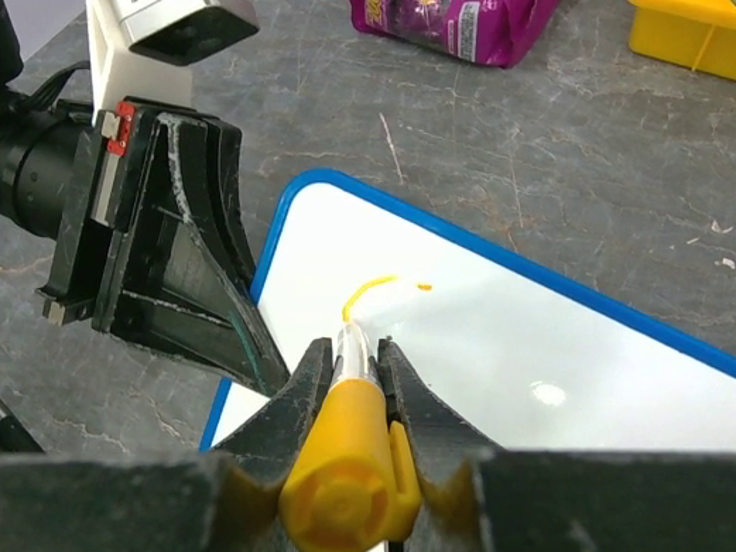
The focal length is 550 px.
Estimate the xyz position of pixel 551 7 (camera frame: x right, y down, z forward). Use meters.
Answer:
(0.139, -0.204, 0.421)

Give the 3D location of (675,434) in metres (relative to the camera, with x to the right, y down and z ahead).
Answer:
(0.099, 0.051, 0.175)

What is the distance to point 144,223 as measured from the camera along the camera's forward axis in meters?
0.23

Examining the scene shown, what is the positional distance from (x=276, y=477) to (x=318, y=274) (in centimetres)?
16.5

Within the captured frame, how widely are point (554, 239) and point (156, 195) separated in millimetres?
245

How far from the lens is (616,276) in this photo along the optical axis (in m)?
0.34

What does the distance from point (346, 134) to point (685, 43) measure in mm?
241

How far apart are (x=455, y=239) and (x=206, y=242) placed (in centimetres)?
10.3

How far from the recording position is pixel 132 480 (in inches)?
1.32

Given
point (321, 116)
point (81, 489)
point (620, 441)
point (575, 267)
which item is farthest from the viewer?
point (321, 116)

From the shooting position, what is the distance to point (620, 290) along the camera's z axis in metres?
0.33

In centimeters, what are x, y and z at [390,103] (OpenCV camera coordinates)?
(1.7, -13.3, 42.8)

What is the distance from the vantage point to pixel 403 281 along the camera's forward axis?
21.6 cm

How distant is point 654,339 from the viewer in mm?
174

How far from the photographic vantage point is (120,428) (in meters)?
0.35

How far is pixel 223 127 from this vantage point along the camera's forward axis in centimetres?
24.5

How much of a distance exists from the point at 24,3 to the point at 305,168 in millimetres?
390

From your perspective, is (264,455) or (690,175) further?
(690,175)

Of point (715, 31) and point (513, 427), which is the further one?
point (715, 31)

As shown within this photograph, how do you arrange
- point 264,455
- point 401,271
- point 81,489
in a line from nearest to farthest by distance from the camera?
point 81,489, point 264,455, point 401,271

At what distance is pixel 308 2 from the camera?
49.6 cm

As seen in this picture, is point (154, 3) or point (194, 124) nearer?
point (154, 3)

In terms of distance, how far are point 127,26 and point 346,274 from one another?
0.401 ft
